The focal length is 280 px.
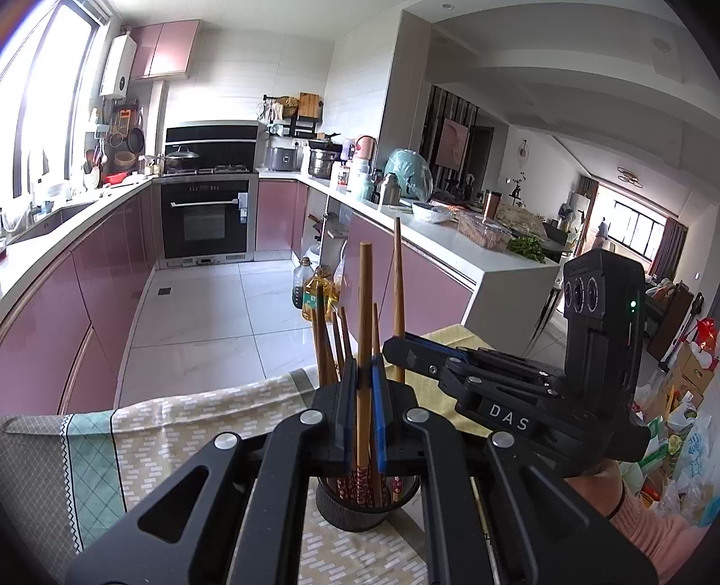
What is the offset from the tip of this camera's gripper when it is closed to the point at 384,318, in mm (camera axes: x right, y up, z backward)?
(100, -81, -1072)

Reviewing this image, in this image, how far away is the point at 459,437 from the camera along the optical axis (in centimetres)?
6.8

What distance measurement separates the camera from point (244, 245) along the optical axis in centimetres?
224.7

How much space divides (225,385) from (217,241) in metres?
1.408

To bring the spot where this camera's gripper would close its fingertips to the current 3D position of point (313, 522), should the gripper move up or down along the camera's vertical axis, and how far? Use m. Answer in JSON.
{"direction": "down", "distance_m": 0.203}

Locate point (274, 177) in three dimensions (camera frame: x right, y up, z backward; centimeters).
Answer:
(-71.7, 93.3, -206.4)

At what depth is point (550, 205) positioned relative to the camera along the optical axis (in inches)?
187.14

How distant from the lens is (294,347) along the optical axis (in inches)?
60.04

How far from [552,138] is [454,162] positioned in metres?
2.486

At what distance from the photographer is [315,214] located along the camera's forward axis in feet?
6.463

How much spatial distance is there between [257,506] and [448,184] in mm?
4089

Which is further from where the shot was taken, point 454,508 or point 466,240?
point 466,240

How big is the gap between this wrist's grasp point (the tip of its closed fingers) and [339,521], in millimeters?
199

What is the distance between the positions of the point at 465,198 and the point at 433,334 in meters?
2.551

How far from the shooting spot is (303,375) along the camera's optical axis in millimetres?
378

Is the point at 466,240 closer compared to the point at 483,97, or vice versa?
the point at 466,240

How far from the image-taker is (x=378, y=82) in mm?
1520

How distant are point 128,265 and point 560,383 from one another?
1910mm

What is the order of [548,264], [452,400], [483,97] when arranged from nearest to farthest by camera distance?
1. [452,400]
2. [548,264]
3. [483,97]

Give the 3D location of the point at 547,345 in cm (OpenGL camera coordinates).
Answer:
(190.4, -55.1, -234.1)

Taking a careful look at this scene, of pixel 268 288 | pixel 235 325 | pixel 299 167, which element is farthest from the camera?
pixel 299 167

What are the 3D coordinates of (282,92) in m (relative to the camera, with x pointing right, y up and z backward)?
(-0.785, 1.962, -2.131)

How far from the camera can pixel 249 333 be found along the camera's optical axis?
60.49 inches

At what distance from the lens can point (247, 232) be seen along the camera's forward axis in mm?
2204

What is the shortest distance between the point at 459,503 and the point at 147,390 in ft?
4.889

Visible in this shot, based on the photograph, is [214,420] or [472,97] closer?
[214,420]

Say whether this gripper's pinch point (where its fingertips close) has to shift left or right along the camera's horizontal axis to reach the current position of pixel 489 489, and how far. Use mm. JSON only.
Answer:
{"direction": "right", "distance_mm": 36}
